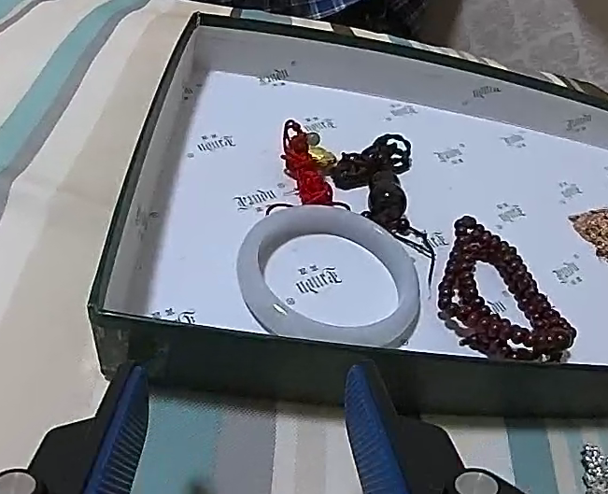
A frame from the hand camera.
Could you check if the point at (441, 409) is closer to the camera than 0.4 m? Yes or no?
Yes.

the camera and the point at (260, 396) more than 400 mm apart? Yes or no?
No.

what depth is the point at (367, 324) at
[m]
0.201 m.

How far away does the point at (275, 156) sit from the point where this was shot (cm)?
27.3 cm.

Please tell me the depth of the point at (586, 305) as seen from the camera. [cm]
24.4 cm.

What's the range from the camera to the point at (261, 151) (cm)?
27.3 cm.

